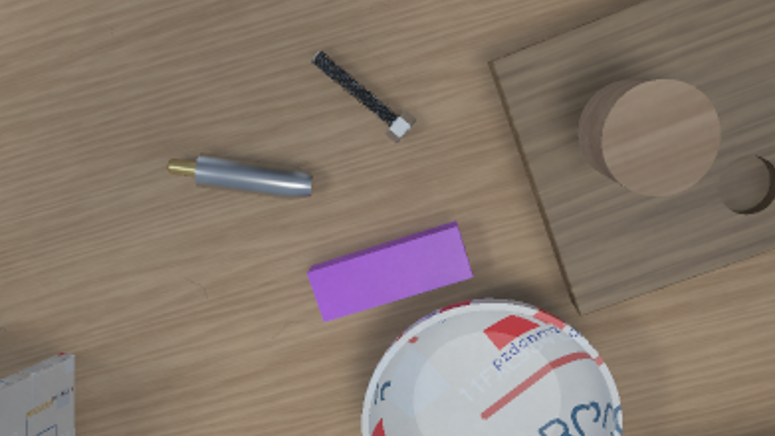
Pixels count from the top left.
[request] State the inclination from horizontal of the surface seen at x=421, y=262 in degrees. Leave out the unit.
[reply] 0
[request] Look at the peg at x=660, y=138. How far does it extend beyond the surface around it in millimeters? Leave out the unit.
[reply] 42
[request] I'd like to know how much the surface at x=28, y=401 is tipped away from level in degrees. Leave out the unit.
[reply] 77
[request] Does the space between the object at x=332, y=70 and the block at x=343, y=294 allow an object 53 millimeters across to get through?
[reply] No
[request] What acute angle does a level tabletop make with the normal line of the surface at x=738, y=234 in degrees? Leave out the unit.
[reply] 90
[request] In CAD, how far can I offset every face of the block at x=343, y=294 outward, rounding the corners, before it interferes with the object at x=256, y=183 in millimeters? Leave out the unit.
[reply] 24
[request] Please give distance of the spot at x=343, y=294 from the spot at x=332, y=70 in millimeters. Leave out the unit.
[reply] 76
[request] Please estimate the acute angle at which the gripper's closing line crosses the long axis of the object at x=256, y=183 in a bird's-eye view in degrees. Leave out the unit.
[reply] 8
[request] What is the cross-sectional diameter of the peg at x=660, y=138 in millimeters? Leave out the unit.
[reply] 31
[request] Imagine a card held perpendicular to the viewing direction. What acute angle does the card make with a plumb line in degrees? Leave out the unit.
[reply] 81
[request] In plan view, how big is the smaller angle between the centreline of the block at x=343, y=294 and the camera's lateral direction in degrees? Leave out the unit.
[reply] 18
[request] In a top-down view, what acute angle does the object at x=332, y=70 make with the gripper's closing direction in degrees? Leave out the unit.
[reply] 39
